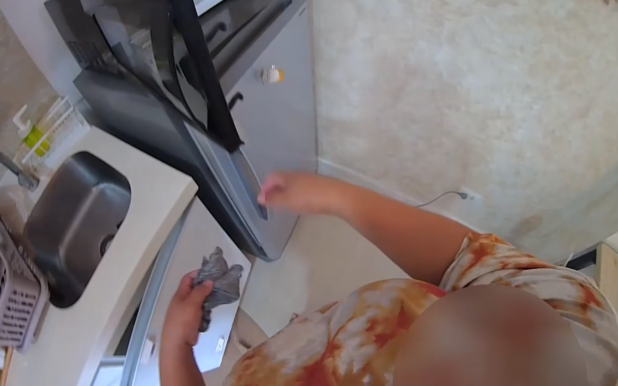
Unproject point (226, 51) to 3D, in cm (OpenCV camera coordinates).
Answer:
(-16.4, -28.5, 51.7)

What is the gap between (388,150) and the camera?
4.066ft

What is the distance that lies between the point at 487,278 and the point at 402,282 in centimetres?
8.9

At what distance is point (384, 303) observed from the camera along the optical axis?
0.806 feet

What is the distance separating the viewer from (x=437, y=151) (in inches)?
42.84

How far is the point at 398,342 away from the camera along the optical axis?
0.204 metres

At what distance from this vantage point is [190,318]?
0.363 metres

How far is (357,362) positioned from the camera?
20.7cm

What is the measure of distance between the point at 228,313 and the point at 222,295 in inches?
29.54

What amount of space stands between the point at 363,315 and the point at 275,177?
25.9cm

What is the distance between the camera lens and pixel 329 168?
1.576m

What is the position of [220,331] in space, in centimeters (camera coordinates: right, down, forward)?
(-34.9, 54.7, 101.9)

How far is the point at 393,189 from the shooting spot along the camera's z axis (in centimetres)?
142.0

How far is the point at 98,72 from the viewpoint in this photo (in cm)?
53.1

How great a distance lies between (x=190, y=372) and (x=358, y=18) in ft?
3.172

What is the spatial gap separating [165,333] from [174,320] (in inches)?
0.99

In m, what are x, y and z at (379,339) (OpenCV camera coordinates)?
(0.059, 0.121, 0.215)
